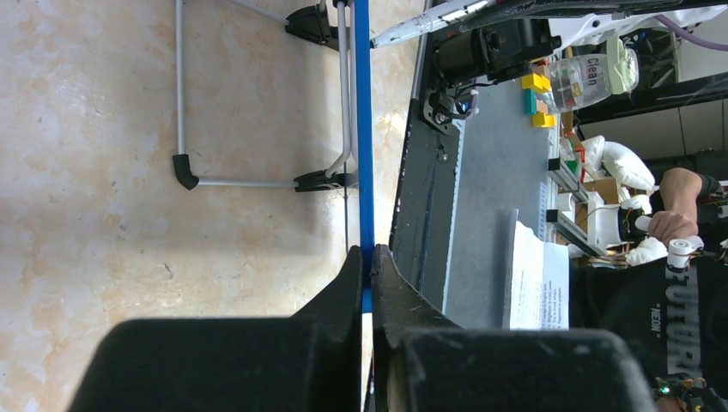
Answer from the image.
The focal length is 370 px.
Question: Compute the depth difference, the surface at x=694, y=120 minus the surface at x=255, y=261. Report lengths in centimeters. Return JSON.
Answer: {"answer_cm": 256.1}

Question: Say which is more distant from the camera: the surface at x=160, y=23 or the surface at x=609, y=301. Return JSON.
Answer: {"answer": "surface at x=609, y=301"}

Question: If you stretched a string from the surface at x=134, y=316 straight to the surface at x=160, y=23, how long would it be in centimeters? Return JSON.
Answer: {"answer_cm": 20.2}

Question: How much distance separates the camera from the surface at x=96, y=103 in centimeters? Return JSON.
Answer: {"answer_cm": 22.9}

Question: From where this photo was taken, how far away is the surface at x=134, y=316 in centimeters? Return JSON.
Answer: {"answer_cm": 23.8}

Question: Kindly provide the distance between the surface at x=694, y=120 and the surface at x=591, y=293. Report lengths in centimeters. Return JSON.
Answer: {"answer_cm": 286.8}

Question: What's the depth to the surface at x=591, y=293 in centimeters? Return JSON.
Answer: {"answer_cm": 96.8}

